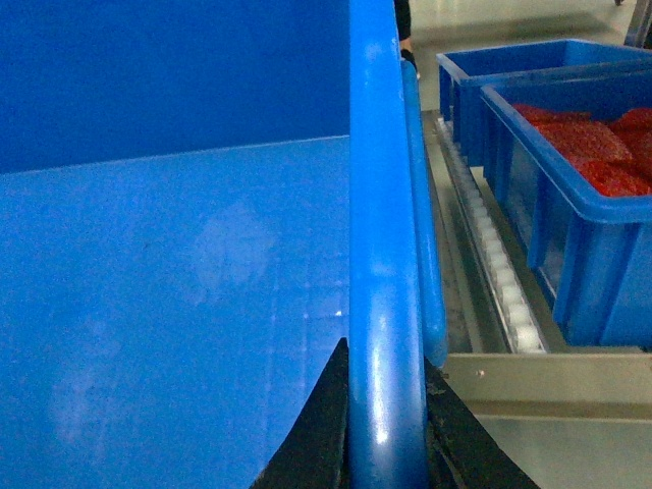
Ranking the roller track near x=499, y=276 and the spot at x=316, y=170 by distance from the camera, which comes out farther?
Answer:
the roller track near x=499, y=276
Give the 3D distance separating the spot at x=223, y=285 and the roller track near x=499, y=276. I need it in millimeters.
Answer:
403 mm
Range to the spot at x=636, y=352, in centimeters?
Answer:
39.6 cm
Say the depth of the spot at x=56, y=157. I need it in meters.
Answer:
0.323 m
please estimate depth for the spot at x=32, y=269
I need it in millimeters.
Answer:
300 mm
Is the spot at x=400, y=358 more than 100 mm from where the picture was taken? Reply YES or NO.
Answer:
NO
